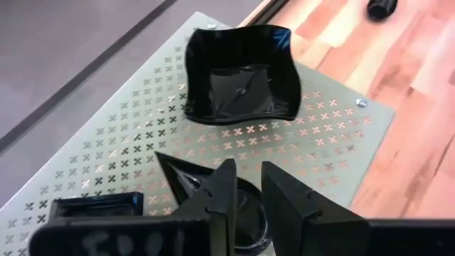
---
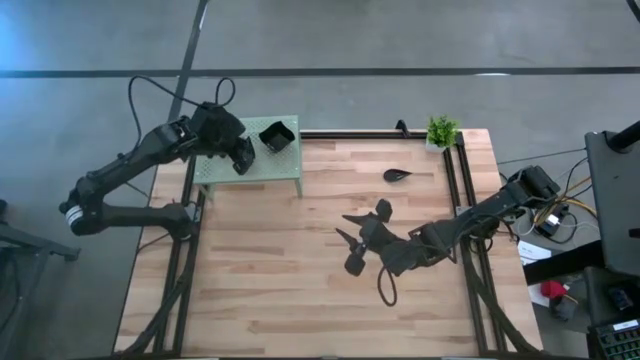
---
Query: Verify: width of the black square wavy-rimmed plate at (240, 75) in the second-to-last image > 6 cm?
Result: Yes.
